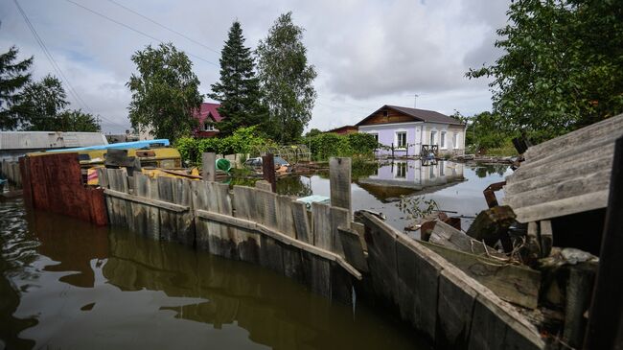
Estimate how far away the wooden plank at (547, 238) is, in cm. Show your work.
Endpoints: (545, 220), (547, 255)
Actual size ≈ 27.3 cm
Apparent size = √((547 − 545)² + (255 − 220)²) = 35 px
Focal length ≈ 300 px
Depth = focal length × actual size / apparent size = 300 × 27.3 / 35 = 234.0 cm
